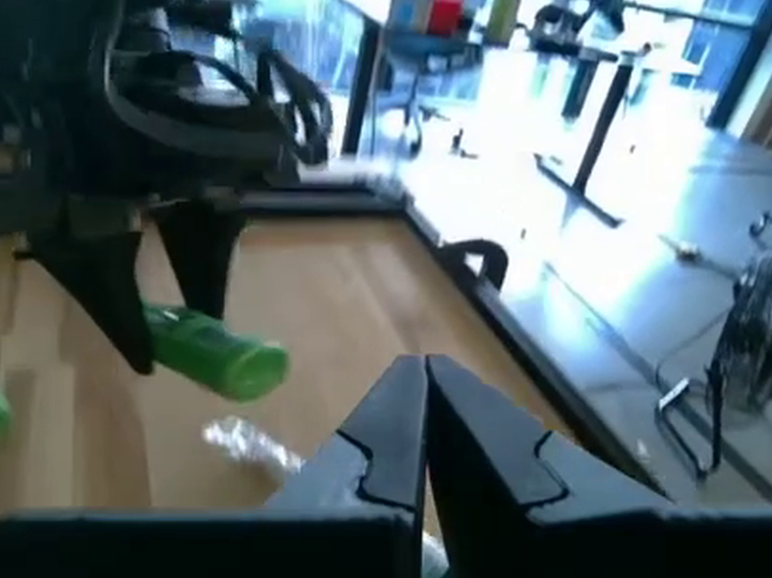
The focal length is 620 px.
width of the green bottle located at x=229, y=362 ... 3 centimeters.
